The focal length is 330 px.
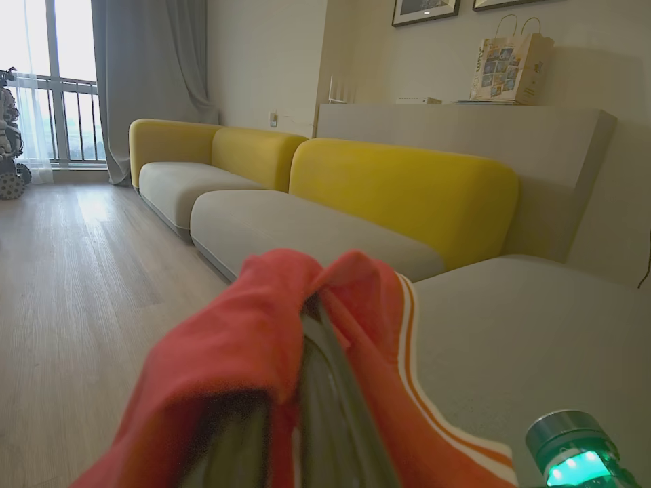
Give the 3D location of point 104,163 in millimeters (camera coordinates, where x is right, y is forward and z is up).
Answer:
(-2278, 3160, 834)

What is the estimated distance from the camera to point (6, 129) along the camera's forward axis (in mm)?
2230

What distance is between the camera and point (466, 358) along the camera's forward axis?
0.57 m

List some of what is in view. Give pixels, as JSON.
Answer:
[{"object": "red clothing", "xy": [241, 339]}]

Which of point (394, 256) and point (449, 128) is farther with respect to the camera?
point (449, 128)

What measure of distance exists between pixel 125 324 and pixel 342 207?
1.04 metres

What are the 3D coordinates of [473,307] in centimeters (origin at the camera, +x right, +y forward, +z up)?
(31.6, 74.8, -13.6)

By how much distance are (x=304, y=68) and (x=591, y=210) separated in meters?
1.80

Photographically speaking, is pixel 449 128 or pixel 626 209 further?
pixel 449 128

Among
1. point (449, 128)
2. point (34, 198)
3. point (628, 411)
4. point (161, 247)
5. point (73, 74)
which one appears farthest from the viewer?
point (73, 74)

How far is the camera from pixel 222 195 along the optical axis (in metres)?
1.58

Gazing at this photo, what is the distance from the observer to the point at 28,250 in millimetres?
1505

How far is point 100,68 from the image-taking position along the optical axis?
2.79 meters

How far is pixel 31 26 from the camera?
2.51 meters

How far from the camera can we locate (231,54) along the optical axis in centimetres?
295.8

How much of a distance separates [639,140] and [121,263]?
214.4cm

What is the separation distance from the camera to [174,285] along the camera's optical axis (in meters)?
1.39

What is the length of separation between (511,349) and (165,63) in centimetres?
366.6
